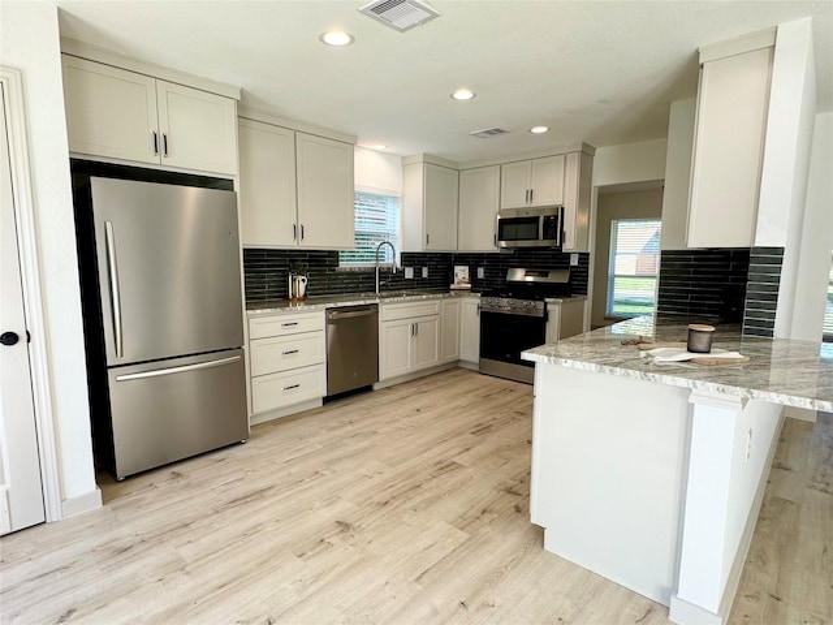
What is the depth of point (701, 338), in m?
1.781
